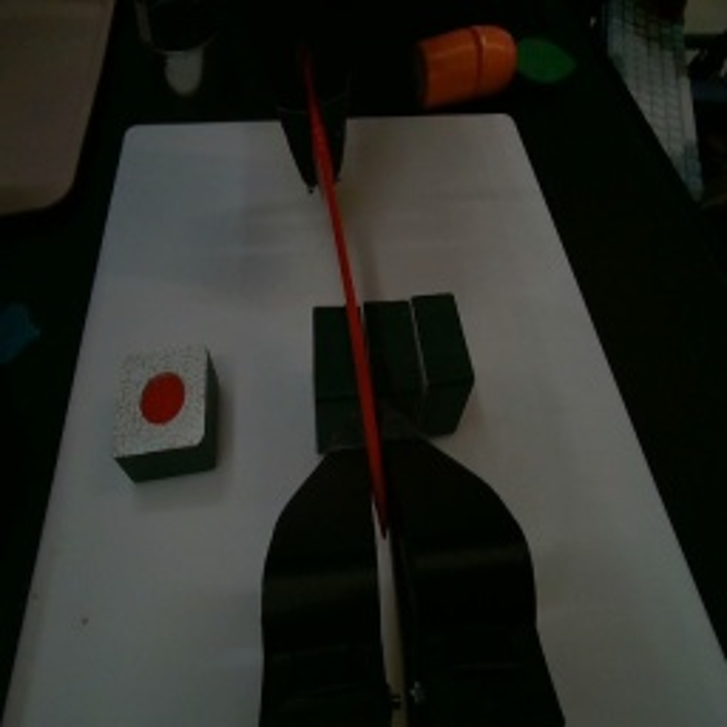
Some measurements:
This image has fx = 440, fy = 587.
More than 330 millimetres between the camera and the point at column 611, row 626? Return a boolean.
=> False
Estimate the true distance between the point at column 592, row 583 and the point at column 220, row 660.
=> 132 millimetres
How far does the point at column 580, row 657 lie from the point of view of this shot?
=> 148 millimetres
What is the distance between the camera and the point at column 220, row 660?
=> 143 millimetres
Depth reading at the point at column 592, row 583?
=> 158 millimetres
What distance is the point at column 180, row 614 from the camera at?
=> 147 millimetres
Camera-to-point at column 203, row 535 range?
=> 158 millimetres
